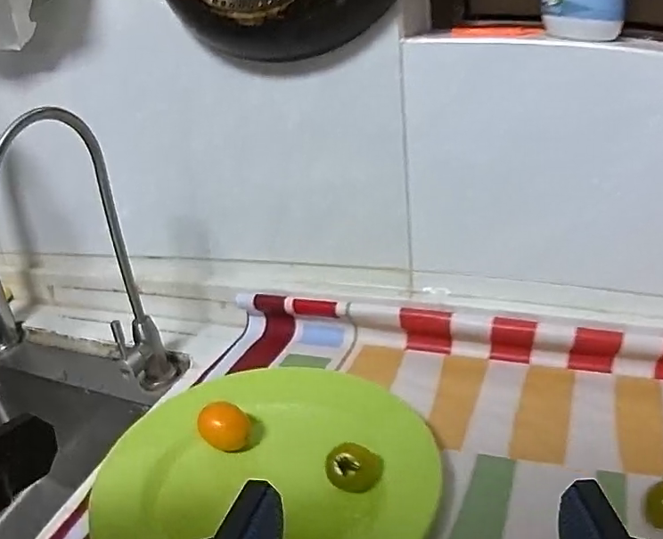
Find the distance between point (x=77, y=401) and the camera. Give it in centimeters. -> 47.9 centimeters from the camera.
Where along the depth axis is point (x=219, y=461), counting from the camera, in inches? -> 13.6 inches, roughly.
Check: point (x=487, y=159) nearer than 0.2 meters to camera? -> Nope.
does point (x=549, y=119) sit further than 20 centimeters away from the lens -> Yep.
